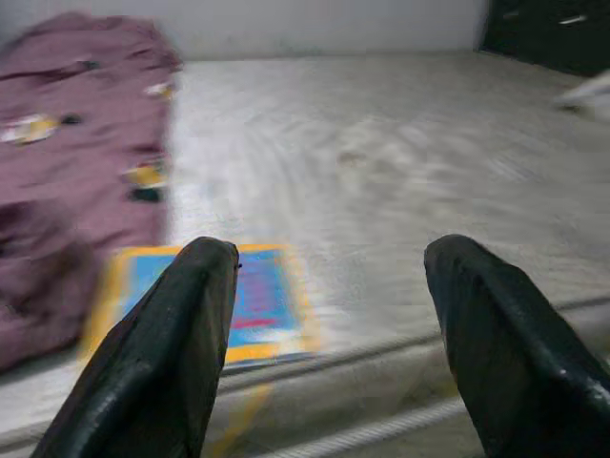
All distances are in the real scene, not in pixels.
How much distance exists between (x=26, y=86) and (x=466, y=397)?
3.709 ft

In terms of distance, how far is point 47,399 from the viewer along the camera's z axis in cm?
29.1

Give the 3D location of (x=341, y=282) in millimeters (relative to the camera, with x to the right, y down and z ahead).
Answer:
(38, 61, 405)

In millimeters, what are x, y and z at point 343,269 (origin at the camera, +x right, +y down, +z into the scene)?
(42, 49, 423)

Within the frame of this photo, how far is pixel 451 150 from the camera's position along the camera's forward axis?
70.6 cm

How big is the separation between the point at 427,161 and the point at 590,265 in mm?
296

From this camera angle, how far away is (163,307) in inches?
2.59

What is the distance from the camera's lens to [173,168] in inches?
24.74

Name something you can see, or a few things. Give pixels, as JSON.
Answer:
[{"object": "book", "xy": [238, 300]}]

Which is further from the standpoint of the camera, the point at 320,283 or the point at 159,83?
the point at 159,83

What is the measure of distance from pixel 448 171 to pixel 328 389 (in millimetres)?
442

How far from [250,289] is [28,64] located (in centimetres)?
98.0

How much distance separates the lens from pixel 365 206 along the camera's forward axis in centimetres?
53.4

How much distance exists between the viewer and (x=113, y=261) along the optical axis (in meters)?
0.393

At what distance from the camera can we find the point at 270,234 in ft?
1.566

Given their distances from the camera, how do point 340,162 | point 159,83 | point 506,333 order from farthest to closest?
point 159,83 > point 340,162 > point 506,333

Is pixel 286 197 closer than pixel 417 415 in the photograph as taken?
No

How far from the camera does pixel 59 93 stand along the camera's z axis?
2.883ft
